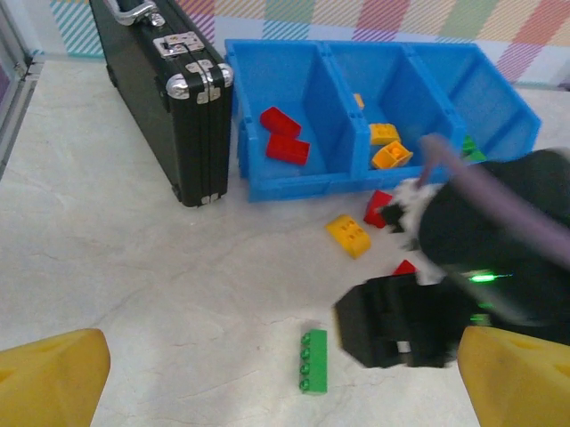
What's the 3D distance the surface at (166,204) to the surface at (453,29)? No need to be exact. About 65 centimeters.
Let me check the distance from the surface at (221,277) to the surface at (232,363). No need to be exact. My estimate is 10 centimeters.
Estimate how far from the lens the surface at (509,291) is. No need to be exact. It's 14 centimeters away.
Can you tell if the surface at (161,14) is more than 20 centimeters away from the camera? yep
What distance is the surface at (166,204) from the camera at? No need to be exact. Roughly 48 centimeters.
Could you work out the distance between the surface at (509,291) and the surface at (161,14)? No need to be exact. roughly 37 centimeters
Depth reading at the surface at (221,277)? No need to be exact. It's 44 centimeters away.
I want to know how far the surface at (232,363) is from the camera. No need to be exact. 39 centimeters.
